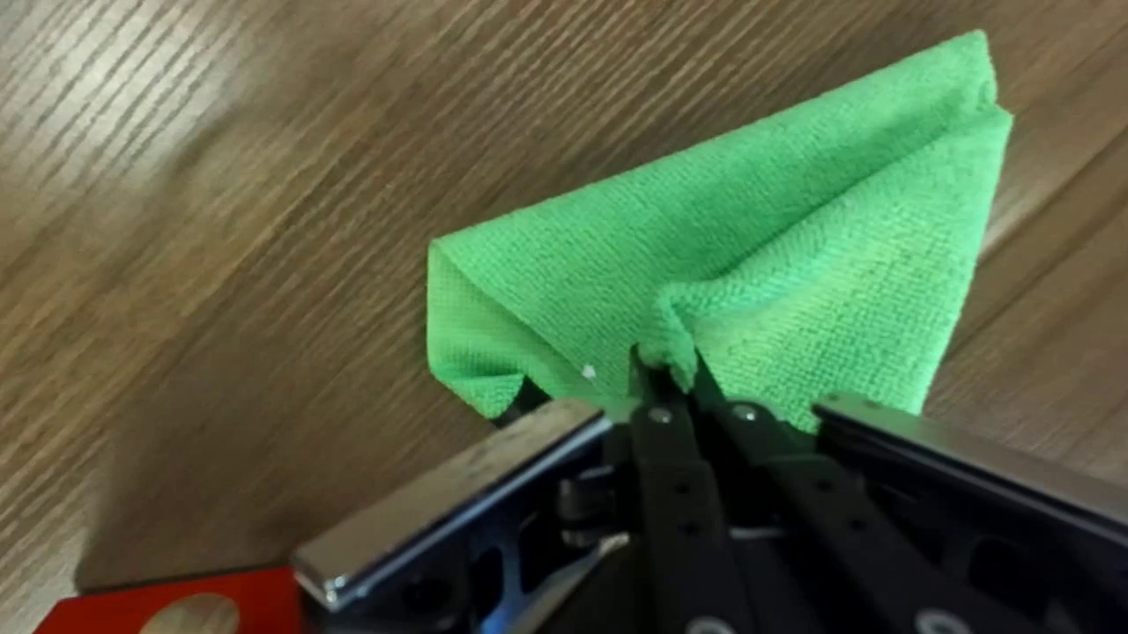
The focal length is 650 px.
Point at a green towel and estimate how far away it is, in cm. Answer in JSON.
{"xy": [773, 252], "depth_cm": 19.3}
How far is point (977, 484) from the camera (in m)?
0.10
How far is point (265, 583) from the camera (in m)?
0.22
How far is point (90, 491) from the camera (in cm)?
20.9
